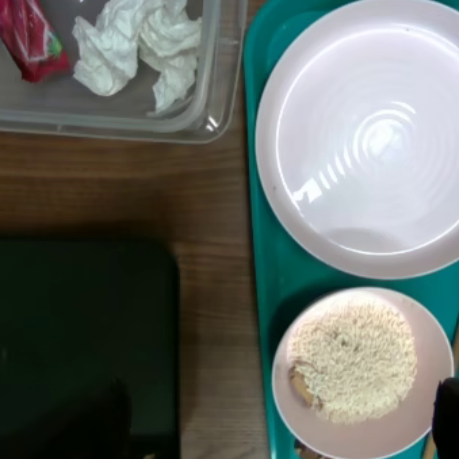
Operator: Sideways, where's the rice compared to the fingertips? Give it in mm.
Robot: 50 millimeters to the right.
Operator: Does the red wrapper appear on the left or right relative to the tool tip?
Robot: Left.
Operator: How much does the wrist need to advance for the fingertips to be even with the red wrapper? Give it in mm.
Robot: Approximately 215 millimeters.
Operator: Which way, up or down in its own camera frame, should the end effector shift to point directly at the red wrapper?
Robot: Up.
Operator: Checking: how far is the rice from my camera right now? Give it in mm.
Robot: Approximately 312 millimeters.
